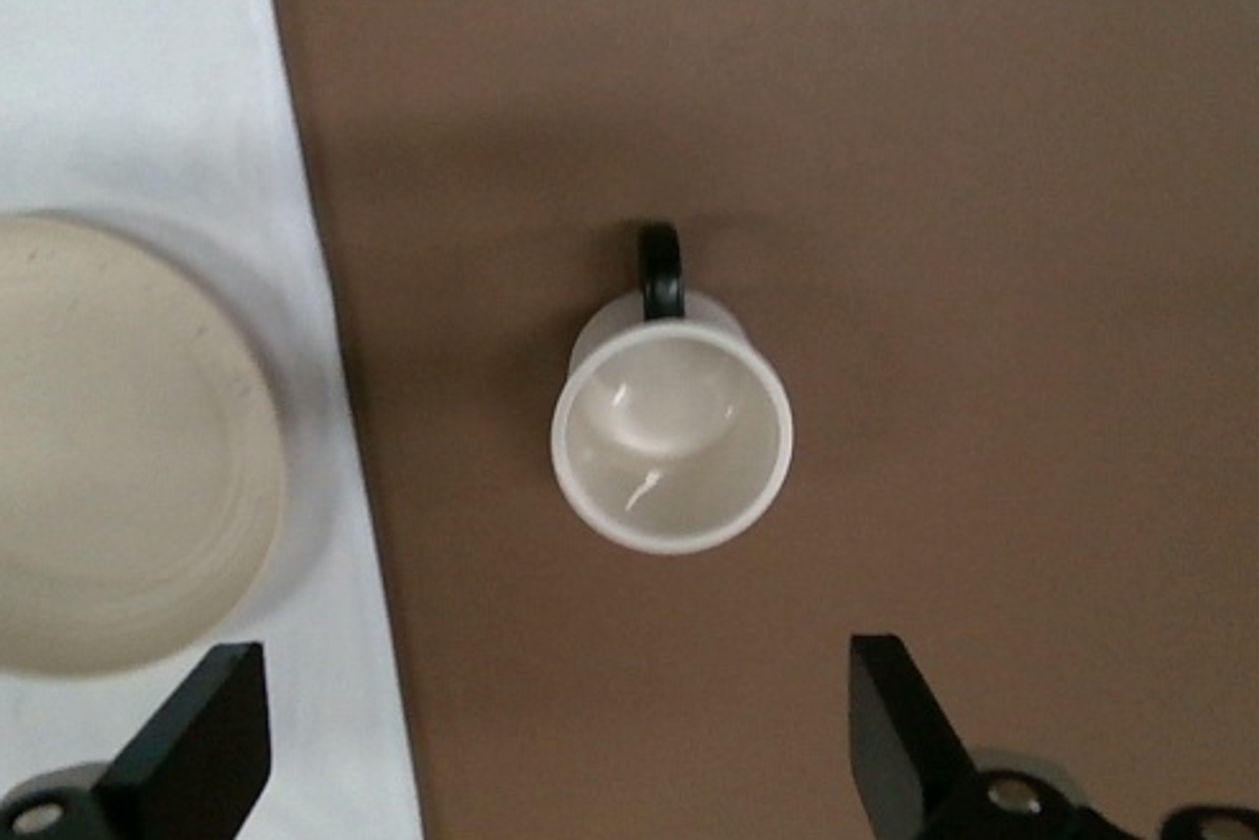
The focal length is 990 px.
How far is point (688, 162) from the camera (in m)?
0.448
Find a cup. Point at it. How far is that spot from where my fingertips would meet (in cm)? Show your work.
Where the fingertips would meet: at (559, 654), depth ≈ 16.4 cm
Cup: at (672, 430), depth ≈ 47.3 cm
Ahead = object depth - fingertip depth = 47.3 - 16.4 = 30.9 cm
Right of the fingertips ≈ 3.4 cm
Down from the fingertips ≈ 0.5 cm
Distance = sqrt(ahead^2 + right^2 + down^2) = sqrt(30.9^2 + 3.4^2 + 0.5^2) = 31.1 cm
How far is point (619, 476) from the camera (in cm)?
46.1
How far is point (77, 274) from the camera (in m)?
0.450
